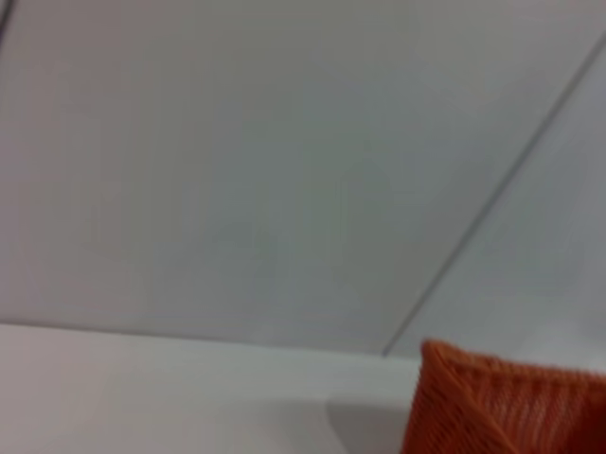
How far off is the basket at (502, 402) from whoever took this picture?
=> around 0.466 meters
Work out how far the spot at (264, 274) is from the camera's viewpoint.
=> around 0.445 meters
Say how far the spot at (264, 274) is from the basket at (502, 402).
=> around 0.217 meters
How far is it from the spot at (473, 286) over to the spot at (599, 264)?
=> around 0.180 meters
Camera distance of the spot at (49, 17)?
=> around 0.288 meters
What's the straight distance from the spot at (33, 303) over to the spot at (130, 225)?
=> around 0.079 meters
